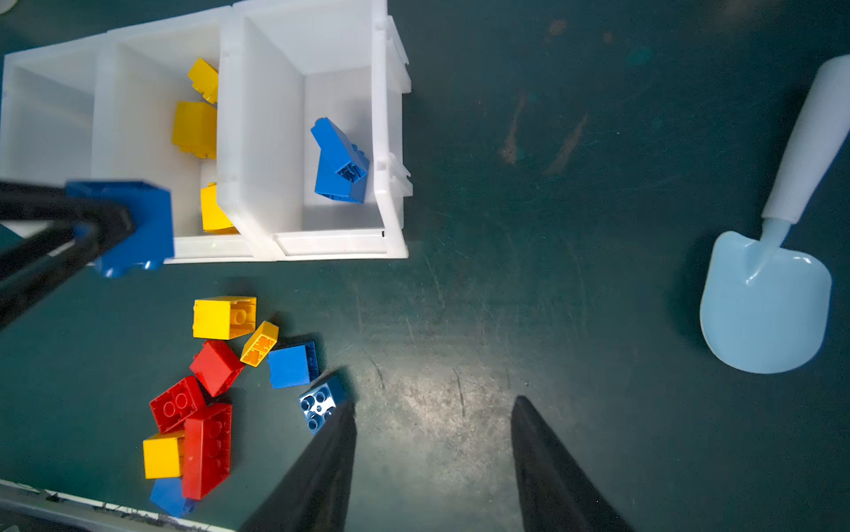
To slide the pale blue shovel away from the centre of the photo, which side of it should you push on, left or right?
left
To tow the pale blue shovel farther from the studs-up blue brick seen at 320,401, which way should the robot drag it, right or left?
right
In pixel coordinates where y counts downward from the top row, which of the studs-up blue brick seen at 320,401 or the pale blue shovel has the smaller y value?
the pale blue shovel
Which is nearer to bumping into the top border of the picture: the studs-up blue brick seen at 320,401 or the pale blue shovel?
the pale blue shovel
